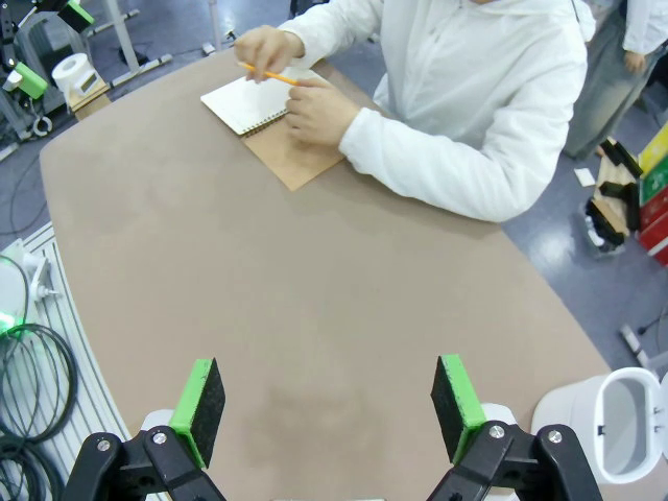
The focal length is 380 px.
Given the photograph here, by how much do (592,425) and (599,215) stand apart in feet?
5.453

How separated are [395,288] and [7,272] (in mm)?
751

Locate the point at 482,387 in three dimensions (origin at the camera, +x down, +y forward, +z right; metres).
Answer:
(0.166, 0.445, 0.189)

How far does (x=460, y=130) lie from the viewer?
1.990ft

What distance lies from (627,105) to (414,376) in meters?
1.878

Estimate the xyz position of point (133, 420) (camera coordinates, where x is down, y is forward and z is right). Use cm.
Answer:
(20.0, 39.5, -25.1)

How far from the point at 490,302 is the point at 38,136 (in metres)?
2.455

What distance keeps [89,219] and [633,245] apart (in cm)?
232.8

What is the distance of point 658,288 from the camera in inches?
60.71

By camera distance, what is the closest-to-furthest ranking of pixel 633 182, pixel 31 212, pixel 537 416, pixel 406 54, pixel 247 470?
pixel 247 470 → pixel 537 416 → pixel 406 54 → pixel 31 212 → pixel 633 182

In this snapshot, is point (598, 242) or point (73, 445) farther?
point (598, 242)

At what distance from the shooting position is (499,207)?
1.635 ft

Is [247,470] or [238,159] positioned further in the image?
[238,159]

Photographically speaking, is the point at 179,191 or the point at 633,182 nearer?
the point at 179,191

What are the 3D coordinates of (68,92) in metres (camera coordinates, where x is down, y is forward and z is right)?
(-0.792, 1.362, -1.272)

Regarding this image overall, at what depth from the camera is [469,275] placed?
514 mm

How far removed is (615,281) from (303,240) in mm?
1778

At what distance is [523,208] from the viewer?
50.3 centimetres

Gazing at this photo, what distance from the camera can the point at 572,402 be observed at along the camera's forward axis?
0.354 metres

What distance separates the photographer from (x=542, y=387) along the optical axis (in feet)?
1.468

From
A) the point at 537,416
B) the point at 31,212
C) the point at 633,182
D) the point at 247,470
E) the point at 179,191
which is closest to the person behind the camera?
the point at 247,470

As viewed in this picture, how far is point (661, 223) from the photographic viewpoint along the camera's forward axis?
147.7 centimetres

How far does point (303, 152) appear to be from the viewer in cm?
58.6
